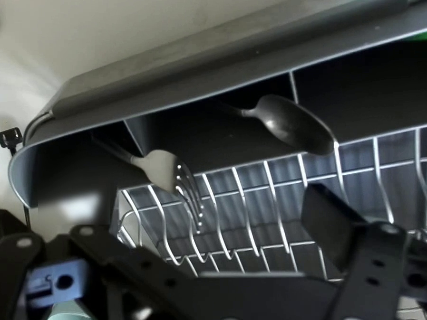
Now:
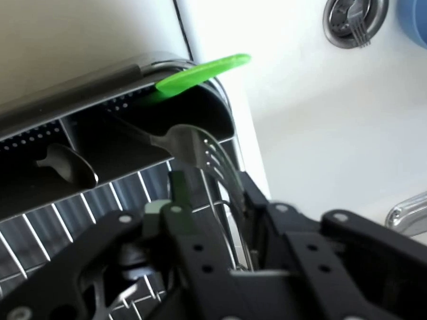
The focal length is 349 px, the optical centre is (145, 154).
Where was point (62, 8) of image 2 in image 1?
out of view
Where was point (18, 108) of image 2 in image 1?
[229, 50]
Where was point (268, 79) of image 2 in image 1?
out of view
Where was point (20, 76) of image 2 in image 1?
out of view
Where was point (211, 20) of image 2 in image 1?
out of view
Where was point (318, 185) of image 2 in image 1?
out of view
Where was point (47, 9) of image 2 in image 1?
out of view
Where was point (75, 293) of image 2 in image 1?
on the gripper
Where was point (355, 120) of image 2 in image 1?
out of view
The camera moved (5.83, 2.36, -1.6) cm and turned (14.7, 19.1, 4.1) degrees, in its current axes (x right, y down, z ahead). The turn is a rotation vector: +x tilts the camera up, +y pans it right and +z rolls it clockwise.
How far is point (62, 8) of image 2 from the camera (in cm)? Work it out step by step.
Match in image 1: out of view, so can't triangulate
Estimated depth ≈ 32.4 cm
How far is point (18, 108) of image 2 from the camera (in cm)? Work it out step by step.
Match in image 1: (229, 50)
Lens distortion: small
Without the rotation = (229, 50) rotated by (-14.7, -19.1, -4.1) degrees = (105, 143)
Parallax in x = 105 - 18 = 87 px
Pixels from centre = 105 - 145 = -40 px
Depth = (focal length × move right - pixels from centre × move ahead) / parallax = (349 × 5.83 - (-40) × (-1.6)) / 87 = (2034.67 - 64) / 87 = 1970.67 / 87 = 22.7 cm
